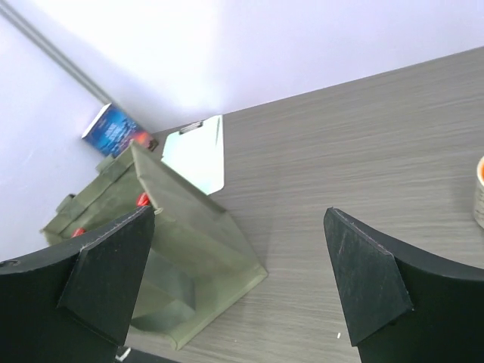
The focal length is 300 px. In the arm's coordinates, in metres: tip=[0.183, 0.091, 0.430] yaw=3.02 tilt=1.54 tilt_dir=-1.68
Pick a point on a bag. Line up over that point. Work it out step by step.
Bag: at (202, 265)
Spot straight below the gripper: (382, 344)
Gap right in the image ≈ -0.221 m
Gap up in the image ≈ 0.111 m
Image right, in the arm's axes = (cos(yaw), sin(yaw)) = (cos(3.02), sin(3.02)) = (-0.993, 0.121)
Image up, in the arm's axes = (-sin(yaw), cos(yaw)) = (-0.121, -0.993)
Move = gap right × image right + gap up × image up = -0.221 × (-0.993, 0.121) + 0.111 × (-0.121, -0.993) = (0.206, -0.137) m
New position = tip + move = (0.183, 0.091) + (0.206, -0.137) = (0.389, -0.046) m
Length of the move = √(0.206² + (-0.137)²) = 0.247 m
Lined up before moving (within 0.02 m)? 0.247 ≥ 0.02, so no
